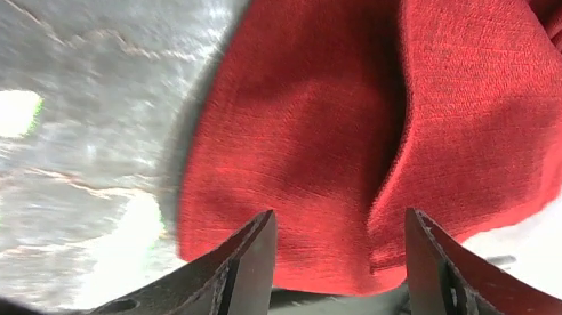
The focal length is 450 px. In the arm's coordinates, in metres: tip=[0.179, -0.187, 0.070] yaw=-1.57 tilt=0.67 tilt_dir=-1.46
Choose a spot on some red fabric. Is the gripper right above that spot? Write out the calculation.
Red fabric: pixel (455, 21)
Where the gripper would land: (265, 147)
Error right in the image ≈ 0.070 m
Error up in the image ≈ 0.040 m
Image right, in the arm's axes = (cos(yaw), sin(yaw)) = (cos(-1.57), sin(-1.57)) = (0.001, -1.000)
Image up, in the arm's axes = (-sin(yaw), cos(yaw)) = (1.000, 0.001)
Move = error right * image right + error up * image up = 0.070 * (0.001, -1.000) + 0.040 * (1.000, 0.001) = (0.040, -0.070) m
Target = tip + move = (0.179, -0.187) + (0.040, -0.070) = (0.219, -0.257) m
Distance to move = sqrt(0.040^2 + (-0.070)^2) = 0.081 m
Lined up (within 0.02 m)? 0.081 >= 0.02, so no
